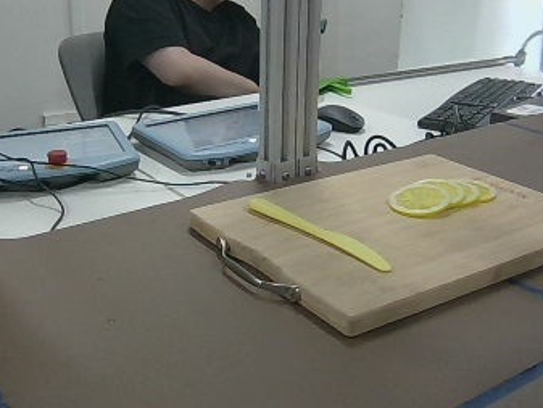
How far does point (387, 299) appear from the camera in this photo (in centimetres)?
49.3

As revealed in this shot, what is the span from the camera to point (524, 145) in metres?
0.878

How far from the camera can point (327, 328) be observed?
19.05 inches

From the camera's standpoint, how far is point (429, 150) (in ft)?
2.764

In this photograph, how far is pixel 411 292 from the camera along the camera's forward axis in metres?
0.497

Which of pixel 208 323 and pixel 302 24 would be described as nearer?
pixel 208 323

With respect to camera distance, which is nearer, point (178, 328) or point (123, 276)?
point (178, 328)

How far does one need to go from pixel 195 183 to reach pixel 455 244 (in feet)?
1.393

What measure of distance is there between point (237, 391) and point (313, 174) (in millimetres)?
333

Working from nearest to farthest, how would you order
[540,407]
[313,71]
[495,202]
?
[540,407]
[495,202]
[313,71]

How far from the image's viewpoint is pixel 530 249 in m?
0.539

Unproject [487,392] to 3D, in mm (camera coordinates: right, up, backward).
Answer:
(118, -103, -422)

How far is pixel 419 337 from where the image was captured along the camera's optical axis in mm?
469

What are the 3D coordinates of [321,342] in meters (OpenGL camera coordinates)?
(0.031, -0.085, -0.471)

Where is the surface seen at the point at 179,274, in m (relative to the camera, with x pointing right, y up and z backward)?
(-0.067, -0.051, -0.545)

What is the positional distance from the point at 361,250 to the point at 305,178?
18.8cm

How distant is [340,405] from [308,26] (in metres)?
0.424

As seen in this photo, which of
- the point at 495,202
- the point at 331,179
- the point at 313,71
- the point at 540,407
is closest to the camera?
the point at 540,407

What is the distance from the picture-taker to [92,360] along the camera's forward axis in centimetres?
48.2

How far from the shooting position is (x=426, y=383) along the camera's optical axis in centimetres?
43.4

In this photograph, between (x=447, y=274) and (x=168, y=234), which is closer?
(x=447, y=274)

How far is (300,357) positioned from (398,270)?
0.356 ft

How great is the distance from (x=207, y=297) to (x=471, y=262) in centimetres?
18.5
